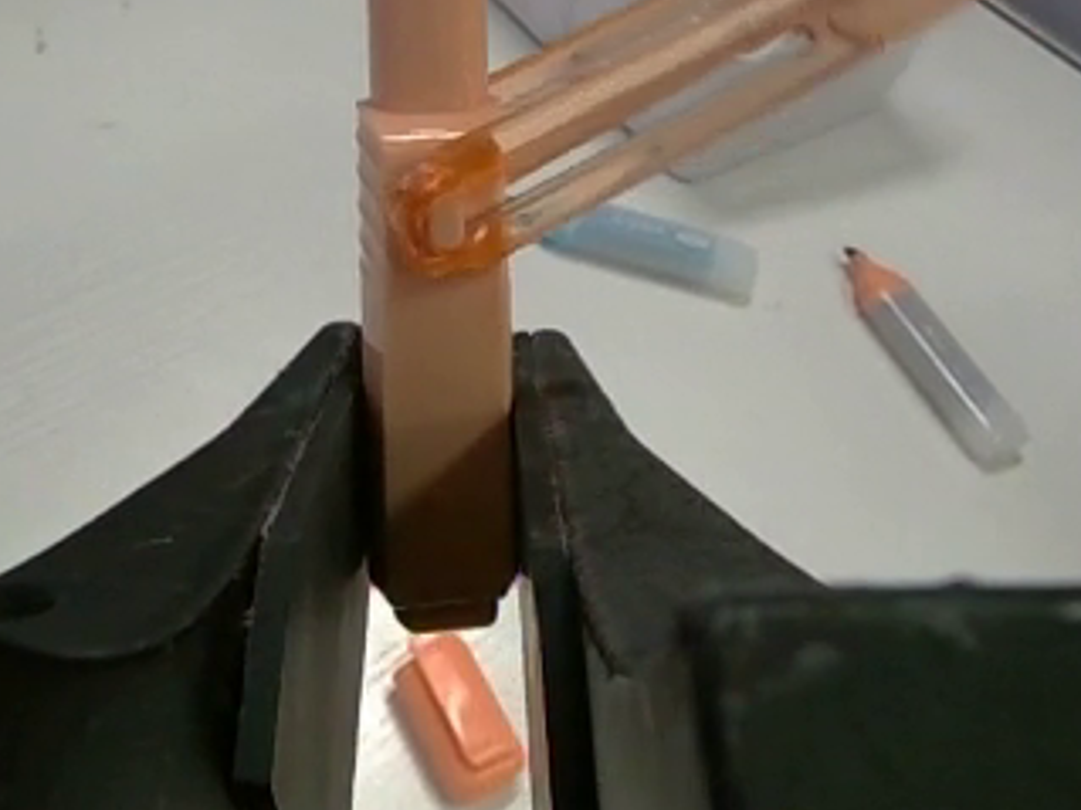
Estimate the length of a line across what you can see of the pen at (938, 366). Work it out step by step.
Actual size ≈ 10.7 cm
Opposite edges: (845, 249), (1016, 463)
Size in the image = √((1016 - 845)² + (463 - 249)²) = 274 px
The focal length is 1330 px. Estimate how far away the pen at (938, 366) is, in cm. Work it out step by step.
Depth = focal length × actual size / size in the image = 1330 × 10.7 / 274 = 51.9 cm
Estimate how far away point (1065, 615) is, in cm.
3.4
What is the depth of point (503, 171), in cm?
11.0
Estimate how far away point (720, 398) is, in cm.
47.6
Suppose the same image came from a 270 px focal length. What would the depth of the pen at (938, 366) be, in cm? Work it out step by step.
Depth = focal length × actual size / size in the image = 270 × 10.7 / 274 = 10.5 cm
